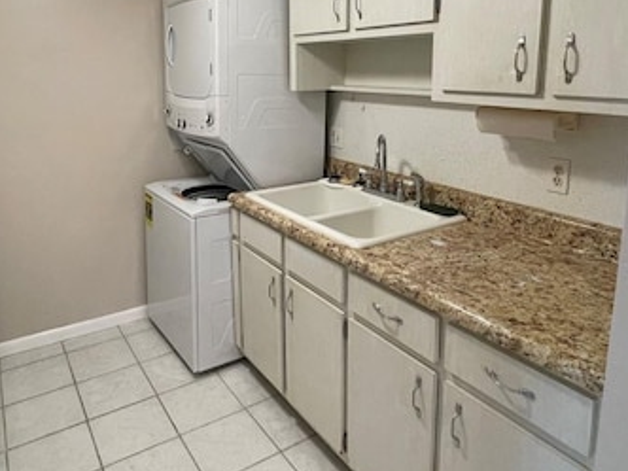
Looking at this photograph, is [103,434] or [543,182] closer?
[543,182]

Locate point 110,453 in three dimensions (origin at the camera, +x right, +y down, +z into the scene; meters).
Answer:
(-0.78, 0.81, 2.05)

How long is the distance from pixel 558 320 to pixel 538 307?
7cm

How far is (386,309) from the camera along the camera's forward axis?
4.88 ft

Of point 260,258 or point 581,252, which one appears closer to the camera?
point 581,252

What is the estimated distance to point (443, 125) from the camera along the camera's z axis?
2.00 metres

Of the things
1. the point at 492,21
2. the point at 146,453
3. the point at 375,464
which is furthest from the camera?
the point at 146,453

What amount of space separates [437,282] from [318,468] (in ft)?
3.31

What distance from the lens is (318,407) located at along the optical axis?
194 cm

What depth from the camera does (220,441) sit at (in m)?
2.11

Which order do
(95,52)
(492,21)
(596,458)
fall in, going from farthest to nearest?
(95,52)
(492,21)
(596,458)

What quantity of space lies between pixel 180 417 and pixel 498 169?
1640mm

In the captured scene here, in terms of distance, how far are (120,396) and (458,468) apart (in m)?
1.58

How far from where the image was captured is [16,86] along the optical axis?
7.49 feet

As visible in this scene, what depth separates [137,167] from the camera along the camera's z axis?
8.94 ft

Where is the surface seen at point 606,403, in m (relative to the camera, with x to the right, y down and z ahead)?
(0.50, 0.27, 0.92)

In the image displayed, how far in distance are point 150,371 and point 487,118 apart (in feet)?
6.36

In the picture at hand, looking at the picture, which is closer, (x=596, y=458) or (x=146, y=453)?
(x=596, y=458)

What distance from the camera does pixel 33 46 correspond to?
7.44ft

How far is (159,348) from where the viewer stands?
273cm

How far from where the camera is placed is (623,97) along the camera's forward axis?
1.19 meters

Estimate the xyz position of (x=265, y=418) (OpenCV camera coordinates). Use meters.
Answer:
(-0.21, 0.74, 2.24)

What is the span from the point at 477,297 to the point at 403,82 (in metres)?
1.15
